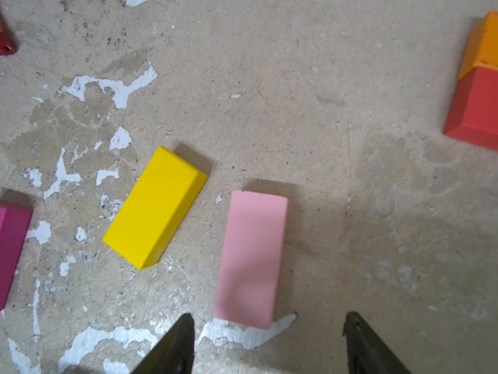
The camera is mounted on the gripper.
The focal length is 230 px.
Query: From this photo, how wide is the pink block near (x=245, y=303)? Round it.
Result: It's about 3cm across.
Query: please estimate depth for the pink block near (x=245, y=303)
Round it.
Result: Close to 11cm.
